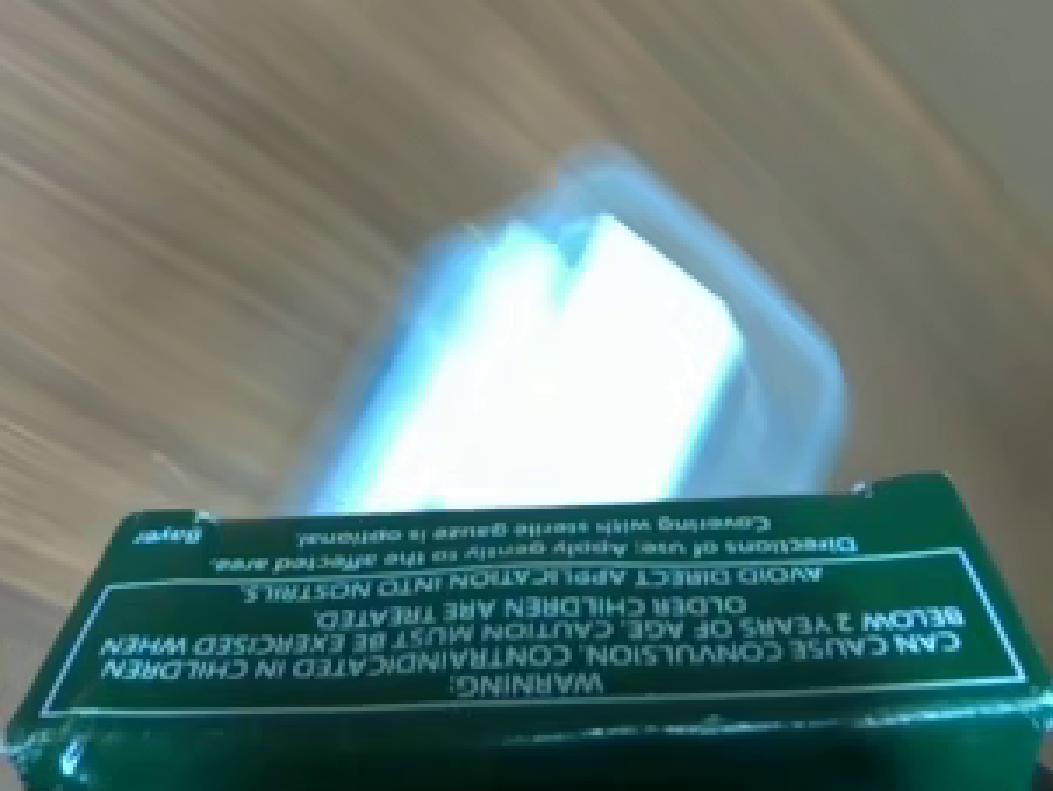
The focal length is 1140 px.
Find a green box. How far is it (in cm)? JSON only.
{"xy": [601, 750], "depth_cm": 6.7}
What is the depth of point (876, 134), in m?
0.552
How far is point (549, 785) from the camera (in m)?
0.067
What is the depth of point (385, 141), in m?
0.394
